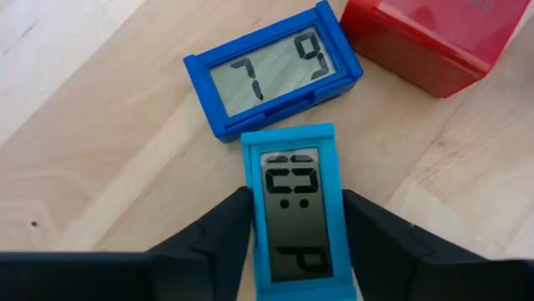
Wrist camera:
Q: State which way the red block at <436, 40> must move sideways for it to be horizontally centred in the photo.
A: left
Q: right or left: where does the red block at <436, 40> have to go to get to the grey display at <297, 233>?
A: left
Q: Based on the image, is the grey display more than 40 millimeters across?
A: no
Q: To drag the red block at <436, 40> across to the grey display, does it go up or down in the image?
A: down
